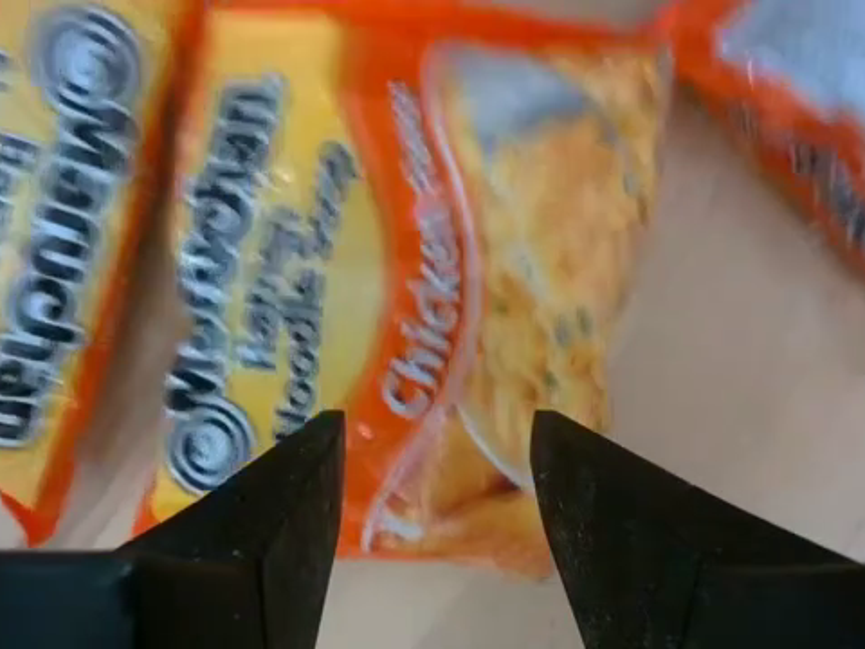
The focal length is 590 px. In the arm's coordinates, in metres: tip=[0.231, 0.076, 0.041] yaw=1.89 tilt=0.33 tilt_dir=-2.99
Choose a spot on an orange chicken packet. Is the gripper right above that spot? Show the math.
Orange chicken packet: at (395, 287)
Going straight down, the gripper lands at: (425, 418)
Offset right in the picture ≈ -0.006 m
Offset up in the picture ≈ 0.028 m
Picture right, in the arm's axes = (cos(yaw), sin(yaw)) = (cos(1.89), sin(1.89)) = (-0.314, 0.949)
Picture up, in the arm's axes = (-sin(yaw), cos(yaw)) = (-0.949, -0.314)
Move = offset right × picture right + offset up × picture up = -0.006 × (-0.314, 0.949) + 0.028 × (-0.949, -0.314) = (-0.025, -0.014) m
Target = tip + move = (0.231, 0.076) + (-0.025, -0.014) = (0.206, 0.062) m
Distance to move = √((-0.025)² + (-0.014)²) = 0.029 m
Lined up (within 0.02 m)? 0.029 ≥ 0.02, so no
